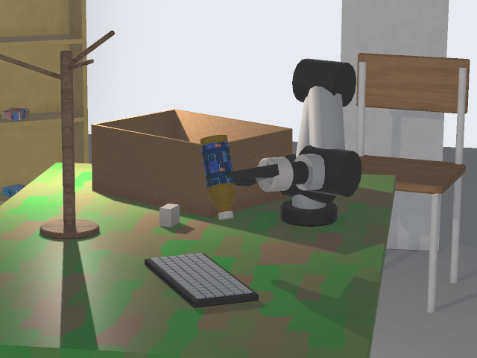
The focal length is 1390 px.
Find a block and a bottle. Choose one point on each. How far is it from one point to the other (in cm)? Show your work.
Block: pixel (169, 215), depth ≈ 315.0 cm
Bottle: pixel (218, 173), depth ≈ 289.1 cm
Difference across the image ≈ 14.8 cm
Depth difference = 315.0 − 289.1 = 25.9 cm
Distance = √(difference across the image² + depth difference²) = √(14.8² + 25.9²) = 29.8 cm
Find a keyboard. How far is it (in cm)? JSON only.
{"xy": [200, 280], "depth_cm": 269.9}
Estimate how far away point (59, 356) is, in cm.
237.3
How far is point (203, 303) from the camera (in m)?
2.592
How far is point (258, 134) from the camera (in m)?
3.492
